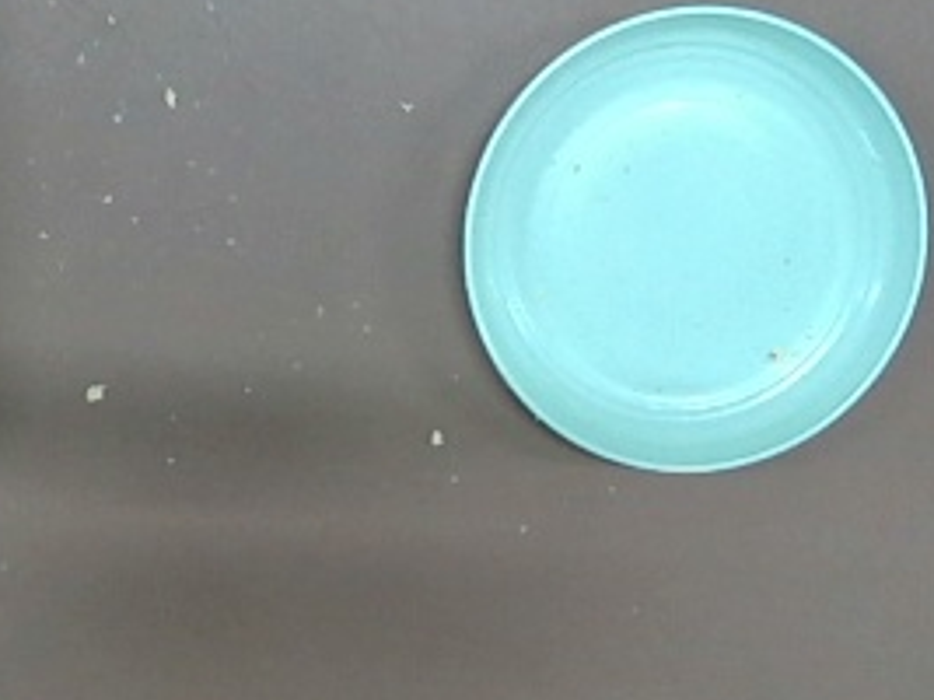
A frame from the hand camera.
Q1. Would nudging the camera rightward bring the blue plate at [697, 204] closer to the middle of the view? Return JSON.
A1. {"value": "yes"}

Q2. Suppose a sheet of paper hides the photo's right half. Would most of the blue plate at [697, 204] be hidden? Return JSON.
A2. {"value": "yes"}

